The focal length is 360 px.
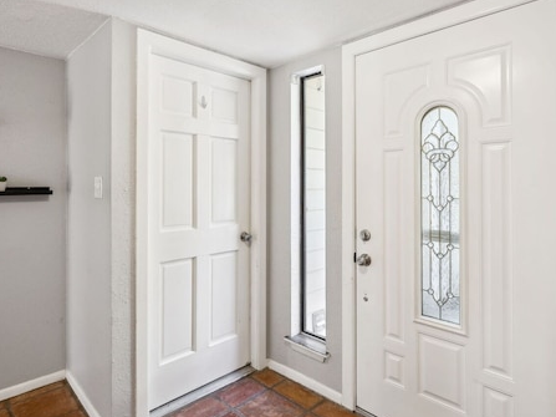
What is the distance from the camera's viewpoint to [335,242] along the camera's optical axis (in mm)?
2175

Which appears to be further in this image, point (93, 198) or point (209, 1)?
point (93, 198)

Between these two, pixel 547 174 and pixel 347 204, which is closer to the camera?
pixel 547 174

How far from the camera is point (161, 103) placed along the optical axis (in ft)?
6.56

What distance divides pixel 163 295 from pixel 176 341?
0.99 feet

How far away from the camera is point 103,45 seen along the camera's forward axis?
1807mm

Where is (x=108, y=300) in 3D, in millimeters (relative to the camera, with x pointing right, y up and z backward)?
(-872, -469, -1833)

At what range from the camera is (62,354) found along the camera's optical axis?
94.5 inches

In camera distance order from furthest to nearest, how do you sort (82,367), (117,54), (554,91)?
(82,367) → (117,54) → (554,91)

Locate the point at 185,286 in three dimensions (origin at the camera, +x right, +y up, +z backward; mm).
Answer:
(-569, -475, -2202)

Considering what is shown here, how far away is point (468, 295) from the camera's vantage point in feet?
5.54

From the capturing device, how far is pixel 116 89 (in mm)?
1762

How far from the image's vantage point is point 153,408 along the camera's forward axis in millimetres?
2075

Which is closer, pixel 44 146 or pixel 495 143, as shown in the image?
pixel 495 143

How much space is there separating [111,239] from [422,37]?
1.84m

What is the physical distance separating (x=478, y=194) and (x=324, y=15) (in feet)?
3.65

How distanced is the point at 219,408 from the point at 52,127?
2.03 metres

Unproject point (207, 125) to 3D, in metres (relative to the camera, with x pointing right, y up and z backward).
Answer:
(-0.45, 0.53, -2.22)

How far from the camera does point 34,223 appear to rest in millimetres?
2227

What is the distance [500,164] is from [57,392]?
278 centimetres

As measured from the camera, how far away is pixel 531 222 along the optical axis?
151 cm

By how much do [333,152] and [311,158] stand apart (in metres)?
0.40

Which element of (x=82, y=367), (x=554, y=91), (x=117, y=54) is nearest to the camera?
(x=554, y=91)
